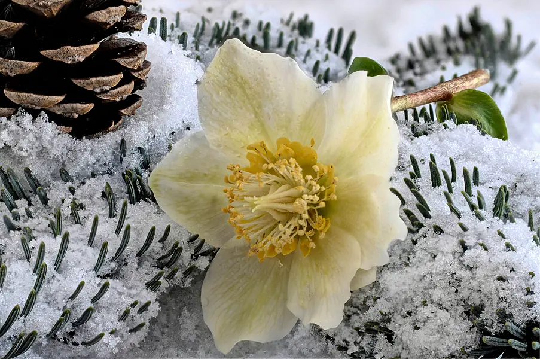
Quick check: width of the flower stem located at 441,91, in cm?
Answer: 0.5 centimeters
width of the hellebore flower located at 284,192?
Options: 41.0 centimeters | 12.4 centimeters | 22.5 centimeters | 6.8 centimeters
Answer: 6.8 centimeters
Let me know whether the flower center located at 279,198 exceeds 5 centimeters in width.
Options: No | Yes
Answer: No
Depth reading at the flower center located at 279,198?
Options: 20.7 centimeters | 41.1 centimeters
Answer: 20.7 centimeters
